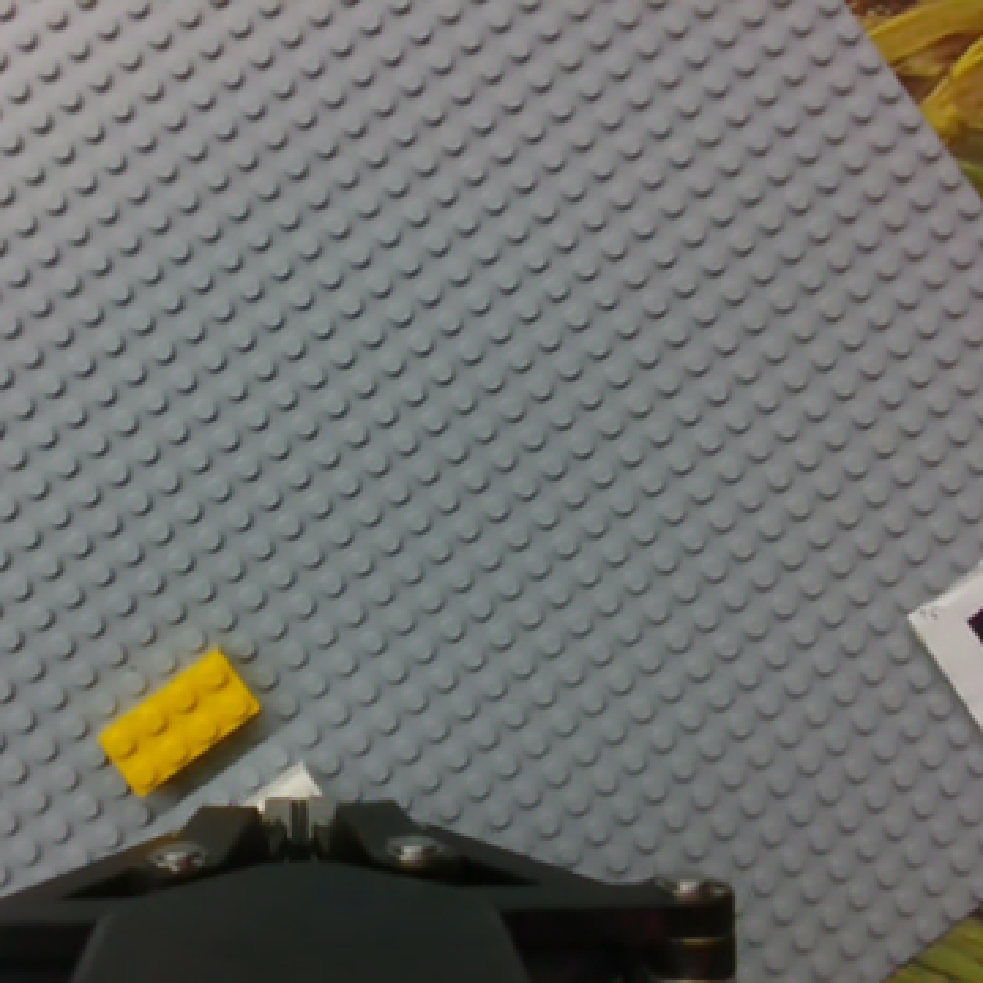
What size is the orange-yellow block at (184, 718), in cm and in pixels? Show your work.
Real size: about 3.2 cm
Edge pixels: (117, 768), (238, 679)
Apparent size = sqrt((238 - 117)^2 + (768 - 679)^2) = 150 px
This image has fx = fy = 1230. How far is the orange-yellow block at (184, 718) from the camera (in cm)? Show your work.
Depth = focal length * real size / apparent size = 1230 * 3.2 / 150 = 26.2 cm
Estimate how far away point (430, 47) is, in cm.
27.5
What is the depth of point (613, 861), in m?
0.28
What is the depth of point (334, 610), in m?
0.28
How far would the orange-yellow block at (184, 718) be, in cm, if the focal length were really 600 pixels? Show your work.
Depth = focal length * real size / apparent size = 600 * 3.2 / 150 = 12.8 cm
